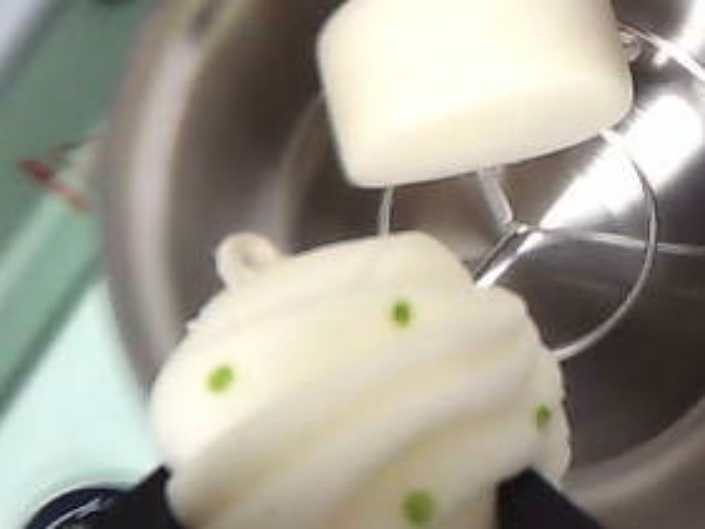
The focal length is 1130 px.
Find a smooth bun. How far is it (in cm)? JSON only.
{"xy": [477, 63], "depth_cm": 21.7}
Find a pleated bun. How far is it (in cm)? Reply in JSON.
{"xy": [357, 512], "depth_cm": 10.6}
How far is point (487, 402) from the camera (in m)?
0.112
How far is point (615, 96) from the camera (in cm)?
22.6
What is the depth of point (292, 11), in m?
0.232
